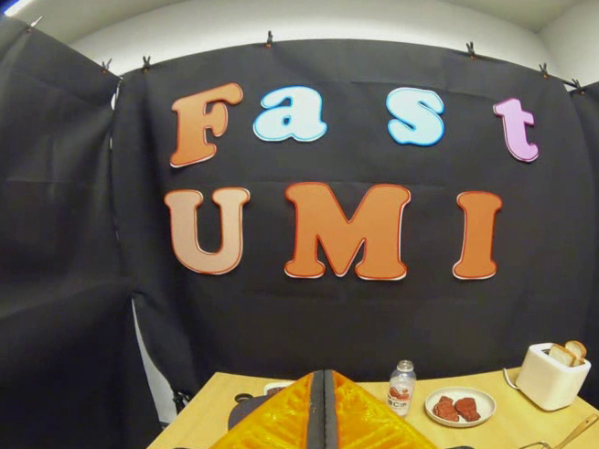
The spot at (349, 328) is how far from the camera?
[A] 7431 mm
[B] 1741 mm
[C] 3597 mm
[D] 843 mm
[D] 843 mm
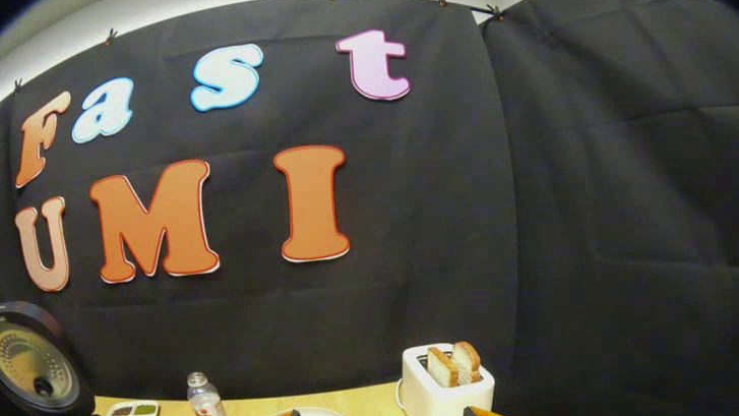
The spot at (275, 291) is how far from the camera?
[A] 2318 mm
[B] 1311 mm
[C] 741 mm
[C] 741 mm
